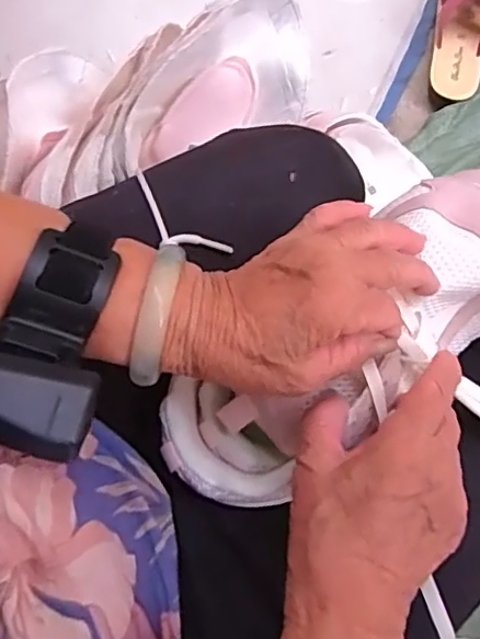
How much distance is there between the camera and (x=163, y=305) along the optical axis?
289 millimetres

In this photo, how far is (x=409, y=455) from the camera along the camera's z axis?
278mm

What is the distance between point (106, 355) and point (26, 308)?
0.040 m

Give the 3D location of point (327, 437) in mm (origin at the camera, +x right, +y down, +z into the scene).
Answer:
(43, 54, 309)

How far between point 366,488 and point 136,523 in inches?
5.52

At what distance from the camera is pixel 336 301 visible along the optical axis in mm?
285

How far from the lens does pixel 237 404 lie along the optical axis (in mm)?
366

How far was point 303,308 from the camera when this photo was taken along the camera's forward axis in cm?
28.5

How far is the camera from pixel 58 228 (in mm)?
289

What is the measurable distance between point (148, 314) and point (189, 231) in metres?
0.109

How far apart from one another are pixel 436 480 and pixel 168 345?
132 millimetres

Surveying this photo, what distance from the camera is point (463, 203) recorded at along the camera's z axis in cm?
36.0

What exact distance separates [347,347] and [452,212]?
0.117 m

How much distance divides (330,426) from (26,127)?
1.293 ft

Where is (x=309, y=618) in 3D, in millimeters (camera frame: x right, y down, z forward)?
(30, 117, 275)

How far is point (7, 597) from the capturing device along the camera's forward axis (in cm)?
28.4

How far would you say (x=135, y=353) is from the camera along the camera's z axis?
0.963 ft

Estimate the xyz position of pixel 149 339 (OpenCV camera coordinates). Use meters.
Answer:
(-0.039, 0.007, 0.290)
